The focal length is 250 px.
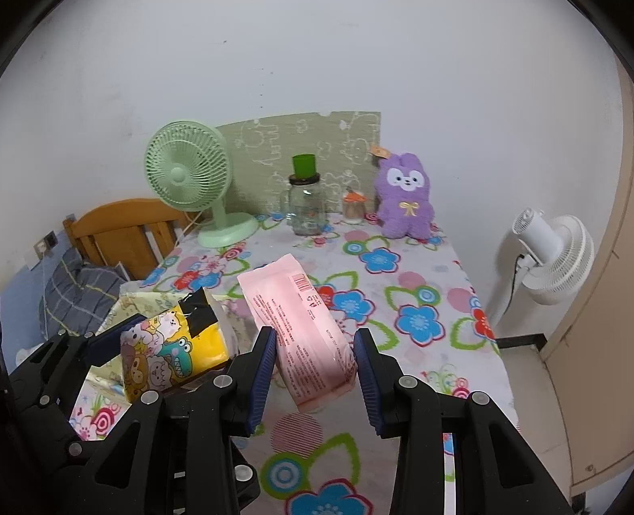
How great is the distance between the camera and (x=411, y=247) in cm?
51.8

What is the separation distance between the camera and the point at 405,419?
0.197 ft

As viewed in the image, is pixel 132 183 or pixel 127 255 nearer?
pixel 132 183

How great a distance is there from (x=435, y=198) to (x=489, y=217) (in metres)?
0.203

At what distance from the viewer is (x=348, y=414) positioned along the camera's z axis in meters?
0.239

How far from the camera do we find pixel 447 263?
18.09 inches

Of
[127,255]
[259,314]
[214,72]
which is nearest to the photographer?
[259,314]

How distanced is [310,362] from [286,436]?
0.184 meters

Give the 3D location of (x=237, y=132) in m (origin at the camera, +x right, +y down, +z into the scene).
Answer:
(-0.216, -0.345, 0.595)

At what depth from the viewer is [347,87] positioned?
1.650ft

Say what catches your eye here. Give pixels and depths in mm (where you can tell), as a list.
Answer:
- white standing fan (554, 254)
- pale fabric storage bin (128, 302): 294 mm
- pink tissue pack (300, 326): 123 mm

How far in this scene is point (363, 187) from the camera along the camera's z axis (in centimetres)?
65.0

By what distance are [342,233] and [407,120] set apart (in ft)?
1.126

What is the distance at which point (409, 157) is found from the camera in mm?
559

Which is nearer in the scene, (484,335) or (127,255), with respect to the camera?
(484,335)

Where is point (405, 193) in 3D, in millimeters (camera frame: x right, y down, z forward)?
(198, -147, 522)

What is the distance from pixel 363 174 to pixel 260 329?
1.932 ft

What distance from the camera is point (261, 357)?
90mm
